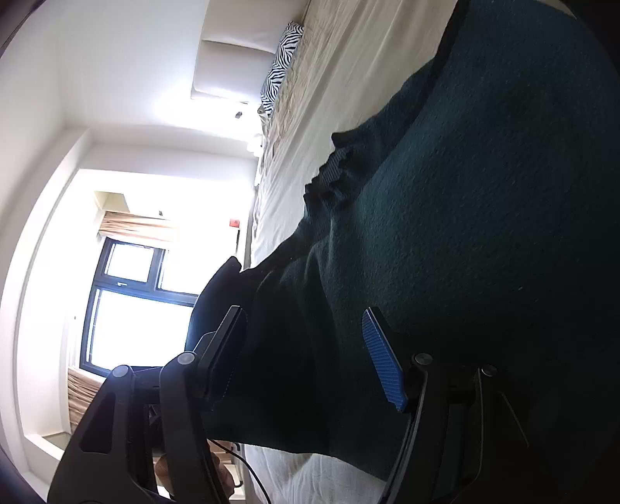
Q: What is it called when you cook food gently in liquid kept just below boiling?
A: Simmering
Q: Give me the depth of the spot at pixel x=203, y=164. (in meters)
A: Around 2.02 metres
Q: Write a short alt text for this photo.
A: A sideways wrist-camera view of a dark garment spread on a bed, with gripper fingers in front and a bright window behind.
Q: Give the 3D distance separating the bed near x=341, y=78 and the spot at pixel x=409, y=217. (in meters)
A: Around 0.31 metres
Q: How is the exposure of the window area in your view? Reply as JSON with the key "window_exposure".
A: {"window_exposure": "overexposed"}
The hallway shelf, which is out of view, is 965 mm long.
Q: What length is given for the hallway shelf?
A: The hallway shelf is given as 965 mm long.
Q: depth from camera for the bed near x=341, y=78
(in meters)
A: Around 0.32 metres
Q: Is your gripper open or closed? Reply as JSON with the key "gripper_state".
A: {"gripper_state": "open"}
